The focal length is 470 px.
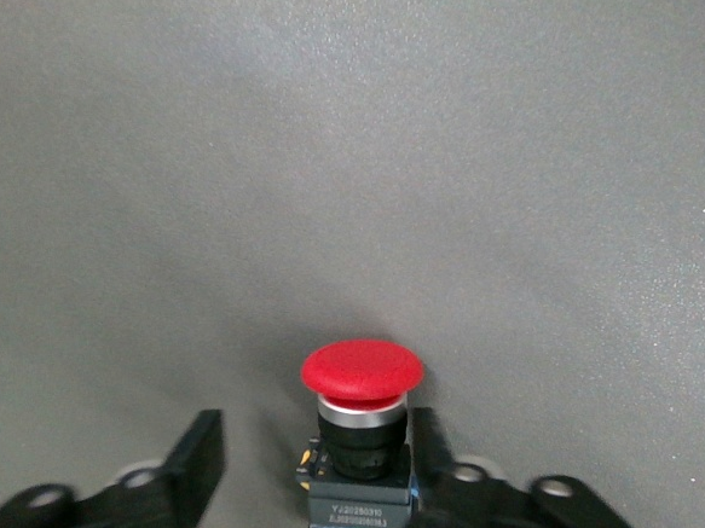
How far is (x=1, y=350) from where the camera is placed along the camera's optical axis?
0.188 metres

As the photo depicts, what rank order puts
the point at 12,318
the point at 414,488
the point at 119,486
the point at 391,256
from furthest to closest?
the point at 12,318 > the point at 391,256 > the point at 414,488 > the point at 119,486

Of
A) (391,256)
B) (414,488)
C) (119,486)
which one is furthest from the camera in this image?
(391,256)

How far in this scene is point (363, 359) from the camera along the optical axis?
0.146 metres

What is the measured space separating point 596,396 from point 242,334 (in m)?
0.127

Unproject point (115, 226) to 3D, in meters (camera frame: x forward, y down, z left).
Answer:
(0.176, -0.014, 0.090)

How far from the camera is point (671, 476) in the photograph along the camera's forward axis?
16.0cm

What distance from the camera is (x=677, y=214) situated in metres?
0.151

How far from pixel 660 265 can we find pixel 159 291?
17.6 cm

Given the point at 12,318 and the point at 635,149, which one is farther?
the point at 12,318

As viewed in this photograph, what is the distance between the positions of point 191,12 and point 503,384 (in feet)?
0.557

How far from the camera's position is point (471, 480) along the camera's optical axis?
109 millimetres

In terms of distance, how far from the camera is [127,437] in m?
0.185

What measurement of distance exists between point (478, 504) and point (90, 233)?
162 millimetres

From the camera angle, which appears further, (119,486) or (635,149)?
(635,149)

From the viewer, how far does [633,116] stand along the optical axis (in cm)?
14.9

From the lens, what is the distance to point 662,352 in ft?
0.512

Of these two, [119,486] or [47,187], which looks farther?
[47,187]

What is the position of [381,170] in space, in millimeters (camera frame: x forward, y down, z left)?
(161, -32, -10)

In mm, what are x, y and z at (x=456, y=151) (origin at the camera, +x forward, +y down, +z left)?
(157, -37, -35)

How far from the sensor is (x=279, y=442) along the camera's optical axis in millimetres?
177

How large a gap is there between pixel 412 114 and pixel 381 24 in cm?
3.1

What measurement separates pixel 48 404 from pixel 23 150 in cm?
10.1
